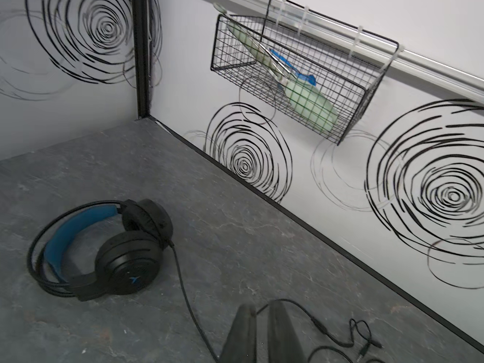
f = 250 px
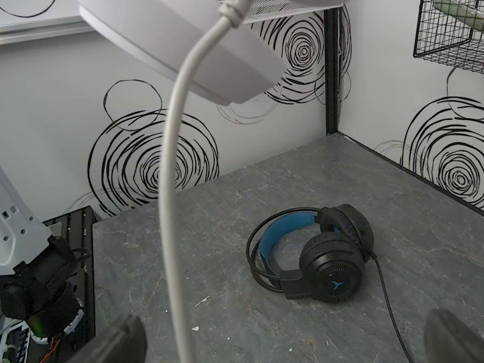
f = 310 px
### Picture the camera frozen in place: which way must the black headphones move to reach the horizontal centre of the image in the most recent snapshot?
left

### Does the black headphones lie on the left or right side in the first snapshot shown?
left

